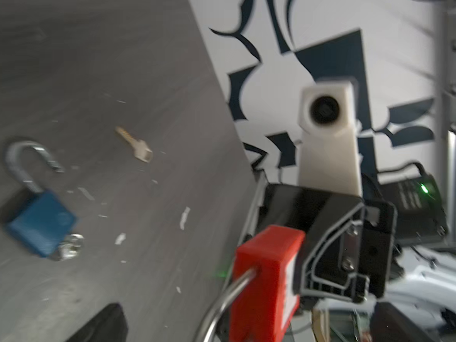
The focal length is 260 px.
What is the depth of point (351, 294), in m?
0.17
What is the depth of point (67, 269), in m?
0.22
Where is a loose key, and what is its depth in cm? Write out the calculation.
Position in the image: (136, 146)
Edge pixels: (126, 130), (149, 161)
Span in pixels = sqrt((149 - 126)^2 + (161 - 130)^2) = 39 px
Actual span ≈ 4.4 cm
Depth = focal length * actual span / span in pixels = 260 * 4.4 / 39 = 29.3 cm
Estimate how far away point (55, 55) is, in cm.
23.7
